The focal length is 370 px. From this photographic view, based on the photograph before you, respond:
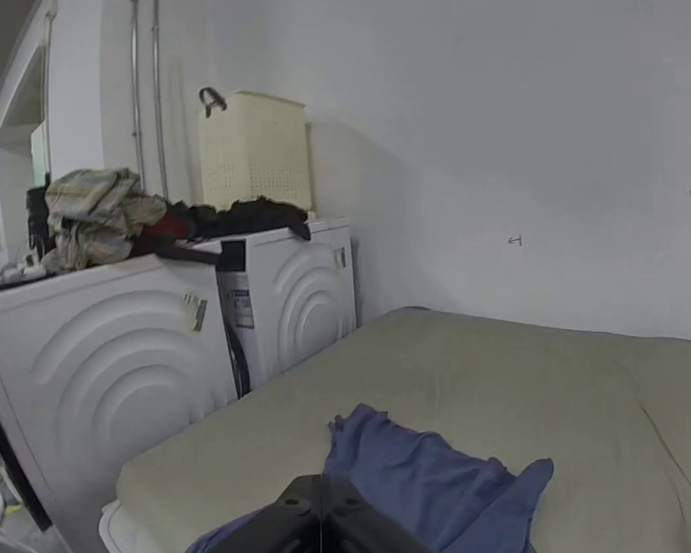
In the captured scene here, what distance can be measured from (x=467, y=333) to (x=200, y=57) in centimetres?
189.2

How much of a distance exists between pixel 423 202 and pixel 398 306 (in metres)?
0.428

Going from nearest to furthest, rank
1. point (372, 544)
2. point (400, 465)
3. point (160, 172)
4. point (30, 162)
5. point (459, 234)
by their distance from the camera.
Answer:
point (372, 544), point (400, 465), point (459, 234), point (160, 172), point (30, 162)

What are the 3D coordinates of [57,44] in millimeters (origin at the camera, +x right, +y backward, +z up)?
(-1664, -1506, 1461)

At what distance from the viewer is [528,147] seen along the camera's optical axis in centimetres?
112.3

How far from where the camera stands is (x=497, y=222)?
1.229m

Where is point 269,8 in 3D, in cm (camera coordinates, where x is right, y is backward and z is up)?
(-33.9, -150.8, 132.6)

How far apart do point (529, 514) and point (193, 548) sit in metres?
0.435

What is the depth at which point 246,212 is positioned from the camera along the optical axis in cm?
107.5

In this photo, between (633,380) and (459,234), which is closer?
(633,380)

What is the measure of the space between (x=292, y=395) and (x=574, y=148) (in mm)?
1138

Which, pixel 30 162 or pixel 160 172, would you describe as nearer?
pixel 160 172

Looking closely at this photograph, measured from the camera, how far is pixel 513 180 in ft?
3.852

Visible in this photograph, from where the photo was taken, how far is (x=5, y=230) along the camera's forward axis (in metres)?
3.016

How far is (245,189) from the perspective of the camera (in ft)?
3.991

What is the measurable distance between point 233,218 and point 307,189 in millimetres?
501

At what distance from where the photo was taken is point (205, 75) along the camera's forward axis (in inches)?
69.31

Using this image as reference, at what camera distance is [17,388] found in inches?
17.40

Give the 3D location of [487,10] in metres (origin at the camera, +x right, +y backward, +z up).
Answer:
(0.519, -1.068, 0.960)

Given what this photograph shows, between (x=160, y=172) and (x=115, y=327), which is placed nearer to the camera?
(x=115, y=327)

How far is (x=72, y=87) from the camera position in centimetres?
142.4

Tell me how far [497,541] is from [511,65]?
1.335 m

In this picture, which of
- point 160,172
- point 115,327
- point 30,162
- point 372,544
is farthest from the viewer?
point 30,162
